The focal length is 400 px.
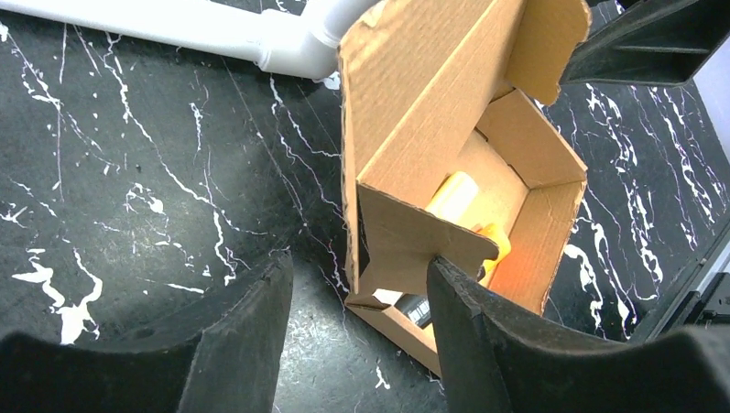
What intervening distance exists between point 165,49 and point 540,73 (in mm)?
216

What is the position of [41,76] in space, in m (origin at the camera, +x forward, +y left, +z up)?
(0.188, 0.154, 0.062)

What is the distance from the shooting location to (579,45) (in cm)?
21.4

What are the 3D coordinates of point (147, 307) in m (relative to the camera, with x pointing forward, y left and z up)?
(0.191, 0.106, -0.049)

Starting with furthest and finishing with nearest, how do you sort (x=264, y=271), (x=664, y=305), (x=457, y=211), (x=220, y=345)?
(x=664, y=305)
(x=457, y=211)
(x=264, y=271)
(x=220, y=345)

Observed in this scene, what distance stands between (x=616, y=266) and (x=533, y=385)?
393 mm

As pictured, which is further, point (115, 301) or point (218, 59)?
point (218, 59)

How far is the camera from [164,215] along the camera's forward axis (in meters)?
0.202

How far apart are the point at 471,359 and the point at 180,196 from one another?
0.569 ft

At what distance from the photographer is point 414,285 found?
0.551 feet

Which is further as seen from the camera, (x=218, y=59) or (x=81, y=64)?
(x=218, y=59)

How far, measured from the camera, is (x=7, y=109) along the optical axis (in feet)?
0.589

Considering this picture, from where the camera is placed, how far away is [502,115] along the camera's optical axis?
0.293 meters

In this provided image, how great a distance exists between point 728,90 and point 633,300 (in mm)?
368

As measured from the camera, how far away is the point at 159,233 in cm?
19.9

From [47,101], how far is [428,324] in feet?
0.794

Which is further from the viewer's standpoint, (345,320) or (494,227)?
(494,227)

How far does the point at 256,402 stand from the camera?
0.329ft

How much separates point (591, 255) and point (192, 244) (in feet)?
1.113

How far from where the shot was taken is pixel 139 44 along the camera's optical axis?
21.1 centimetres

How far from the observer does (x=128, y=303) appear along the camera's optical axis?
188 millimetres

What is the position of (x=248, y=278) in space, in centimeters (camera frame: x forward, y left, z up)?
(11.3, 3.3, -2.1)

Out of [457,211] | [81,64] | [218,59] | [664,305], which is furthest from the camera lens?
[664,305]
